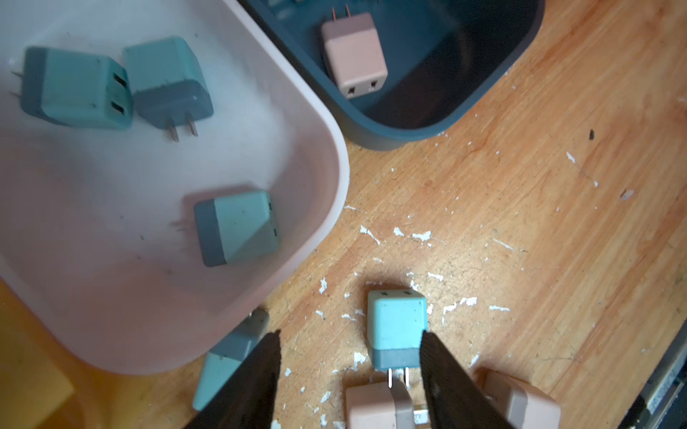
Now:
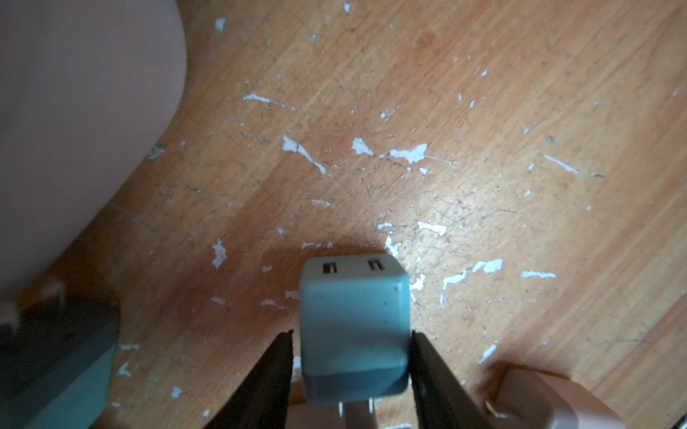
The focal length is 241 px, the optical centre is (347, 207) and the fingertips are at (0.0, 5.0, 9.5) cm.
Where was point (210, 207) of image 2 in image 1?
[322, 260]
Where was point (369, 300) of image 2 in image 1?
[407, 308]
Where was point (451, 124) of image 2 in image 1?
[442, 221]
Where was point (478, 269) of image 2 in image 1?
[463, 302]
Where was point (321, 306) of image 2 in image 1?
[383, 310]
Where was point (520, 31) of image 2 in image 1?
[473, 180]
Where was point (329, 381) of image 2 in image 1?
[386, 353]
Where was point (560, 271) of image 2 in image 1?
[512, 306]
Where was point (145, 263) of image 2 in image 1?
[285, 288]
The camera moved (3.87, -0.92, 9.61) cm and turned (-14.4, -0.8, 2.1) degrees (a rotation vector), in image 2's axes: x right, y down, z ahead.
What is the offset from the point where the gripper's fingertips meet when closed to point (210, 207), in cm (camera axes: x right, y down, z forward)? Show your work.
Match in image 1: (322, 260)
Lens distortion: small
Corrected for the turn = (322, 260) rotated by (14.4, 0.8, -2.1) degrees = (327, 199)
Disparity in x = 327 − 210 = 117 px
Pixels from centre = 327 − 347 = -20 px
Depth = (focal length × move right − pixels from centre × move ahead) / disparity = (241 × 3.87 − (-20) × 9.61) / 117 = (932.67 − (-192.2)) / 117 = 1124.87 / 117 = 9.6 cm
Right of the camera = (x − centre x) × depth / focal length = (210 − 347) × 9.6 / 241 = -5.5 cm
Down from the camera = (y − centre y) × depth / focal length = (207 − 207) × 9.6 / 241 = 0.0 cm
From the fingertips = (right, down, depth) − fingertips = (-5.5, 0.0, 9.6) − (0.0, 5.0, 9.5) = (-5.5, -5.0, 0.1) cm
Between the fingers? no
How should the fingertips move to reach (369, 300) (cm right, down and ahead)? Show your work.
Match in image 1: (407, 308)
Lens distortion: small, but non-square pixels can throw off triangulation
Depth by eye ≈ 8.1 cm
Right of the camera = (x − centre x) × depth / focal length = (369 − 347) × 8.1 / 241 = 0.7 cm
Down from the camera = (y − centre y) × depth / focal length = (300 − 207) × 8.1 / 241 = 3.1 cm
From the fingertips = (right, down, depth) − fingertips = (0.7, 3.1, 8.1) − (0.0, 5.0, 9.5) = (0.7, -1.9, -1.4) cm
Between the fingers? no
